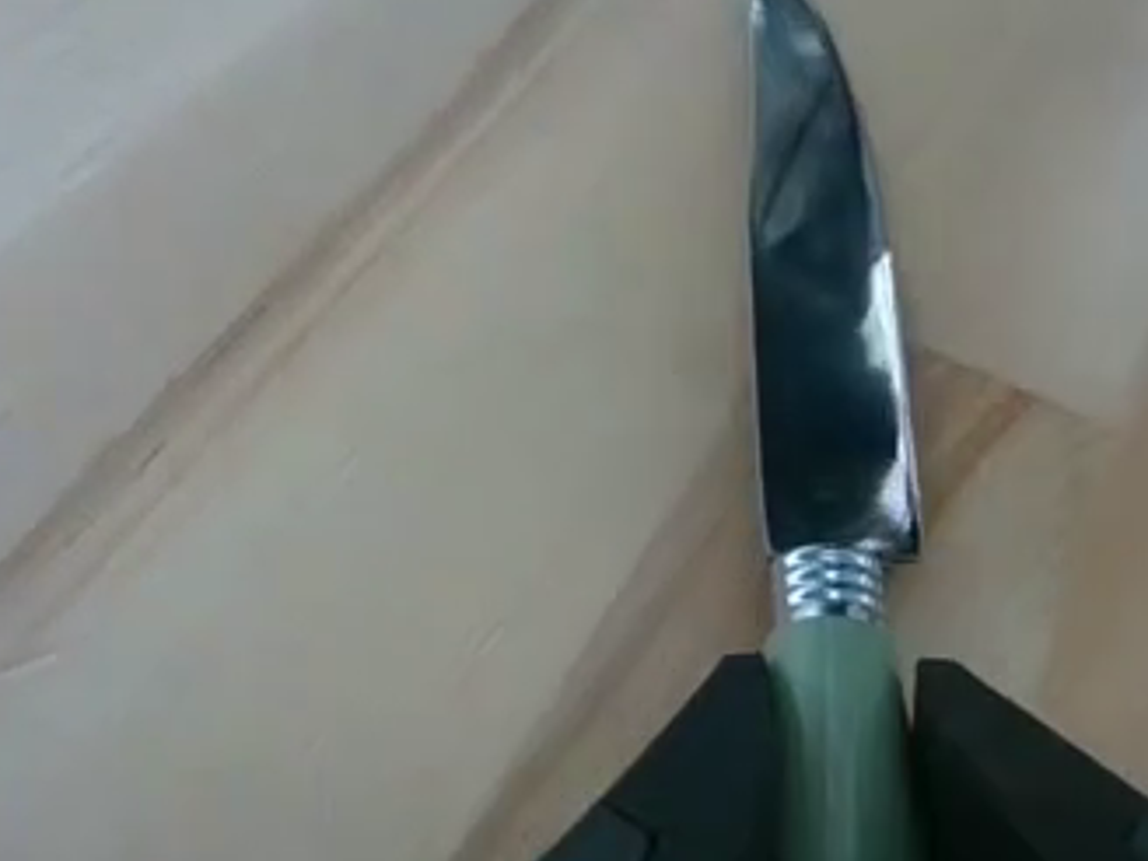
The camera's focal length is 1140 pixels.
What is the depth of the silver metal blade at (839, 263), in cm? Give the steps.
Real size: about 1.6 cm
Opposite edges: (754, 270), (890, 259)
Size in the image = sqrt((890 - 754)^2 + (270 - 259)^2) = 136 px
Depth = focal length * real size / size in the image = 1140 * 1.6 / 136 = 13.4 cm
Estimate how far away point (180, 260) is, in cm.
13.7
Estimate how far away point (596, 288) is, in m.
0.142
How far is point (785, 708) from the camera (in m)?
0.102
